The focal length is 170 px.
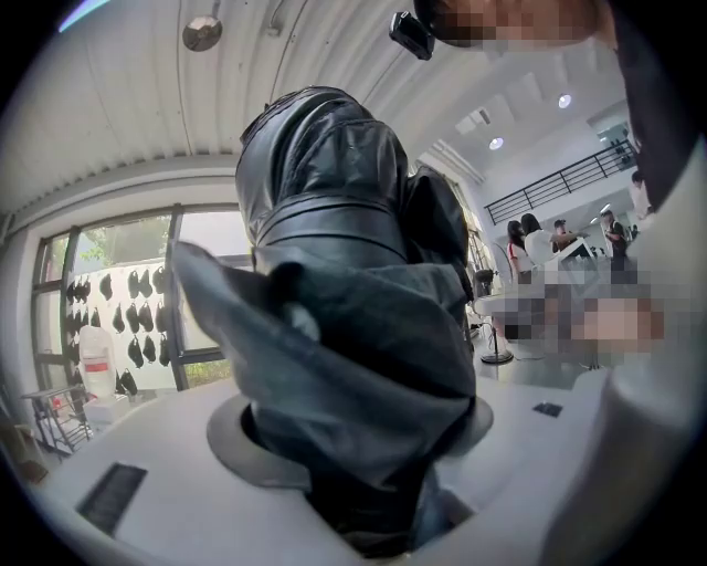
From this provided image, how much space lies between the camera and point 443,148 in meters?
3.858

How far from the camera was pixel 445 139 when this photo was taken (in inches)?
143.52

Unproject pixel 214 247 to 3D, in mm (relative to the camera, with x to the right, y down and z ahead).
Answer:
(-1424, -370, 1410)

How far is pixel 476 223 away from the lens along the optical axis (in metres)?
5.031

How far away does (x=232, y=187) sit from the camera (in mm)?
1325

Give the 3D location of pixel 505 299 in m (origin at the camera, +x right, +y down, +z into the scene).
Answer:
(0.204, 0.022, 0.177)

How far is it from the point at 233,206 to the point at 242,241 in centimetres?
46.6

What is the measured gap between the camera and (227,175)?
124.4 centimetres

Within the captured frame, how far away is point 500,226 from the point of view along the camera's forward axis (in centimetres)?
498.3

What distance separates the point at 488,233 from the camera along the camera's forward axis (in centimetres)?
507.2

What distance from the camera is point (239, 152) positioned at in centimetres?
122.4

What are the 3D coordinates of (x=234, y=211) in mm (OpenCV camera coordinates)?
(-1342, -809, 1574)

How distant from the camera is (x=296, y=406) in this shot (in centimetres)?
4.5
